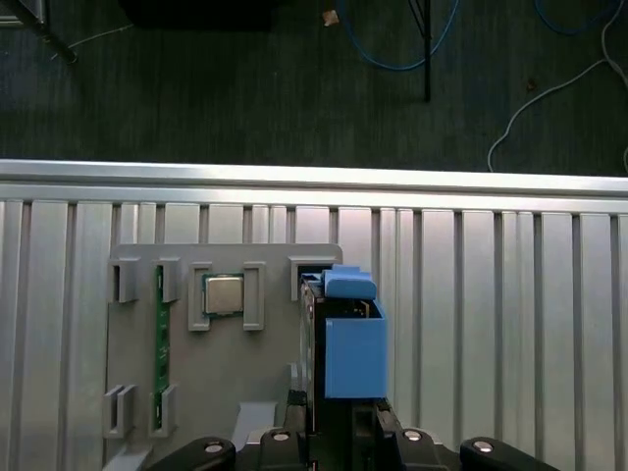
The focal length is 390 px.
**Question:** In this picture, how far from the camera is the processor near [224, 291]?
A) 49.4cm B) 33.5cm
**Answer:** B

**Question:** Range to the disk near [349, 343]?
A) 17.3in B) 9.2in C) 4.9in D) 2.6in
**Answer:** C

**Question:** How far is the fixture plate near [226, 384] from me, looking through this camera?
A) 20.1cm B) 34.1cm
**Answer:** B

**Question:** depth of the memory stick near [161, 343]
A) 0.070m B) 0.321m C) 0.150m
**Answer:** B

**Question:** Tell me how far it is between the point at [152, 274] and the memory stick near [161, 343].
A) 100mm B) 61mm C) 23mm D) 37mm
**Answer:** B

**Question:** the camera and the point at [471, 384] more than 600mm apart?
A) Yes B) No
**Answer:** B

